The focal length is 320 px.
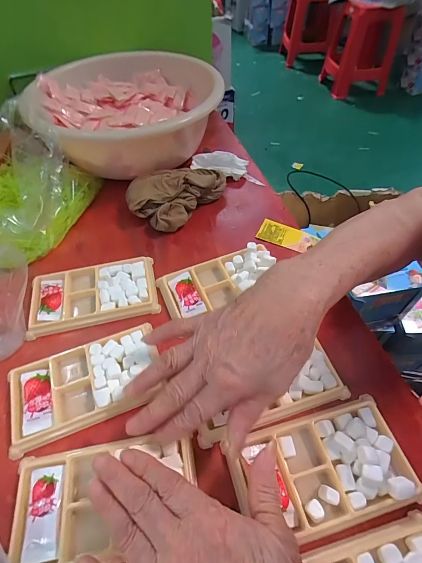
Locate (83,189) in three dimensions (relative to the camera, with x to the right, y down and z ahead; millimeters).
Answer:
(-173, -126, 438)

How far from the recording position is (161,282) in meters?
0.37

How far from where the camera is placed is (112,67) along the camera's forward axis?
0.54 metres

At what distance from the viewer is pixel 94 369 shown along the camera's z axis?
0.30 meters

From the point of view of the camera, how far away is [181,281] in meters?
0.36

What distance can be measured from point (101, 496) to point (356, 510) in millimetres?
180

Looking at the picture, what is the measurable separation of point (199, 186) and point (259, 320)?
9.83 inches

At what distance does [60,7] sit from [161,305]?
1052 mm

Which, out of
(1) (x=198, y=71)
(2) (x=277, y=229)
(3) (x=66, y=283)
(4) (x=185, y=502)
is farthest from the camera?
(1) (x=198, y=71)

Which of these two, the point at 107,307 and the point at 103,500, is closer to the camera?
the point at 103,500

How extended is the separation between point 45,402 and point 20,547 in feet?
0.33

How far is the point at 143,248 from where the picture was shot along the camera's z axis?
40.0 centimetres

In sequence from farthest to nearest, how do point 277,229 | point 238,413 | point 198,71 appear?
point 198,71, point 277,229, point 238,413

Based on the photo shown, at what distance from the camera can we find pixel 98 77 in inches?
21.23

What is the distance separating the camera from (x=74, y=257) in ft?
1.33

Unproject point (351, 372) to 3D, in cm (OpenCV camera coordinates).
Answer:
(13.4, 8.7, 30.5)

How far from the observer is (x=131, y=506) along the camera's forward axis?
0.688 ft

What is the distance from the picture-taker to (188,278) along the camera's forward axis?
36.2 cm

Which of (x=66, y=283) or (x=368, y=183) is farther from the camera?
(x=368, y=183)

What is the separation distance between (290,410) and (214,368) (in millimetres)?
98

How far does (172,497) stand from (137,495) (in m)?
0.02

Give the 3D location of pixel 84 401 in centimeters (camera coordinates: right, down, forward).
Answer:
(-11.4, 10.9, 29.0)

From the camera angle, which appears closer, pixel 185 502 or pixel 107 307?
pixel 185 502
